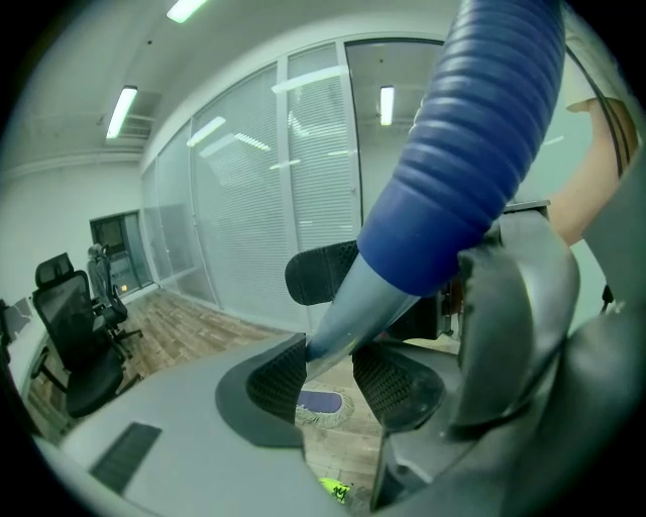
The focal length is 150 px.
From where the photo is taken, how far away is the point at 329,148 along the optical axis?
84.1 centimetres

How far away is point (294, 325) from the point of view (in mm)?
1377

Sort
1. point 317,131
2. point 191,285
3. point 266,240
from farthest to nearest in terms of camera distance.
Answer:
point 191,285 > point 266,240 > point 317,131

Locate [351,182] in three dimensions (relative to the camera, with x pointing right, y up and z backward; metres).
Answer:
(0.147, 0.467, -0.868)

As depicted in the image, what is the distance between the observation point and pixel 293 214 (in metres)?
1.037

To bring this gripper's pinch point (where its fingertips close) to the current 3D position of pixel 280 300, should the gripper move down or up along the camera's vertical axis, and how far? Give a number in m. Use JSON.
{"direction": "down", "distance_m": 0.327}

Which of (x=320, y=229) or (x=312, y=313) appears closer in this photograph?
(x=320, y=229)

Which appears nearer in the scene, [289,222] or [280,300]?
[289,222]

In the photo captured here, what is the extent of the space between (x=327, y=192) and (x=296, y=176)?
25.2 centimetres

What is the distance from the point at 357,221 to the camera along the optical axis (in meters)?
0.933

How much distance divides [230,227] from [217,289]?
35.02 inches

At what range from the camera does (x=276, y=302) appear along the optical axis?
53.10 inches

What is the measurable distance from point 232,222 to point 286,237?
0.584m

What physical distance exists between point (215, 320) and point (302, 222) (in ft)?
5.629

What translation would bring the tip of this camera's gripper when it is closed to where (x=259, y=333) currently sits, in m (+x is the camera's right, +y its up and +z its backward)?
(-0.717, -0.735, -1.316)

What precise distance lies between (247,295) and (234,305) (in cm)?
35.7

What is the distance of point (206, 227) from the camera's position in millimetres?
1365

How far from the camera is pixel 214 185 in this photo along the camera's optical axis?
1176 millimetres

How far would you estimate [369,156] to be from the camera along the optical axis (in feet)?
4.367

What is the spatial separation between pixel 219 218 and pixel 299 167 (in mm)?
946

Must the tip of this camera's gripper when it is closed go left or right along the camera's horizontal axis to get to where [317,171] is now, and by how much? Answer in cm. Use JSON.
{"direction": "left", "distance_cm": 7.4}

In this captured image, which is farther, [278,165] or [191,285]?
[191,285]

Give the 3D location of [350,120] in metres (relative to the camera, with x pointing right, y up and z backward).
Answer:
(0.142, 0.852, -0.745)

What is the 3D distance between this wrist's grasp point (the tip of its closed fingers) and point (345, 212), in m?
0.904

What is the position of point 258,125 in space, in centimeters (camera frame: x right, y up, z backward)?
(-53.1, 102.8, -89.7)

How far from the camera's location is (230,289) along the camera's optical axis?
1527 millimetres

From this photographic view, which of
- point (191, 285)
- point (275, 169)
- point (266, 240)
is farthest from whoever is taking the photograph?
point (191, 285)
